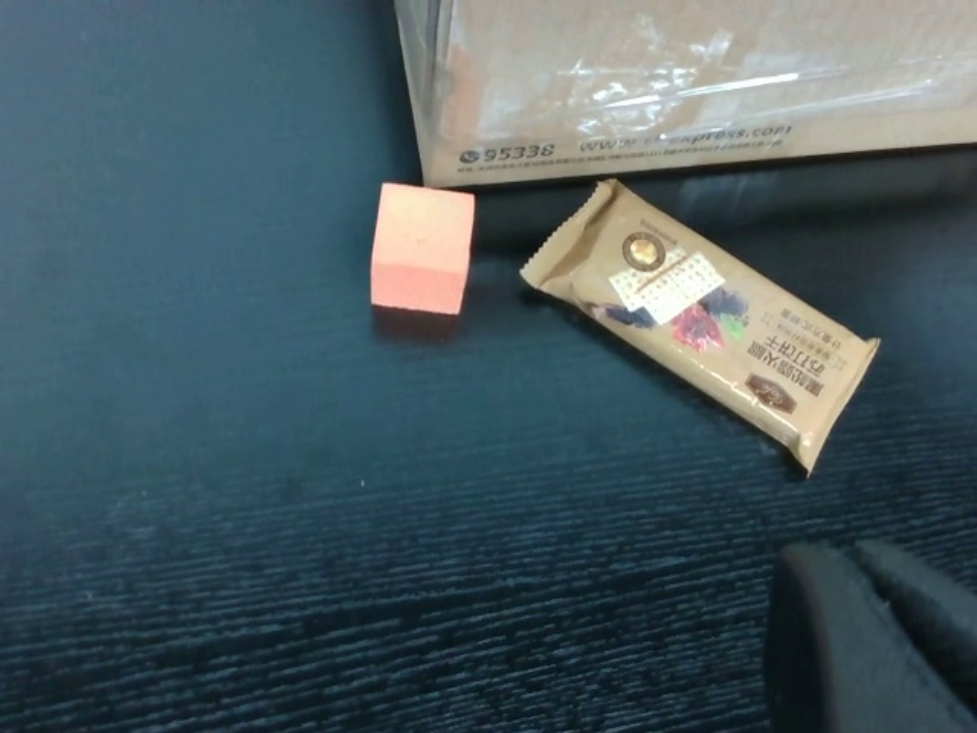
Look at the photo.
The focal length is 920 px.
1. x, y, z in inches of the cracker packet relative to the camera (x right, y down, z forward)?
(2.6, -1.5, 14.4)
